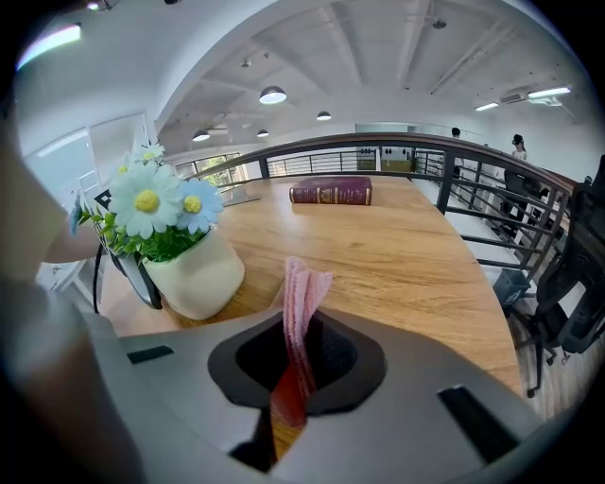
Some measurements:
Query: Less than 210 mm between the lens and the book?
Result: No
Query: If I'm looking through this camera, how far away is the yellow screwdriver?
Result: Not in frame
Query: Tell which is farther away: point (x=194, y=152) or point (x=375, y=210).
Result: Point (x=194, y=152)
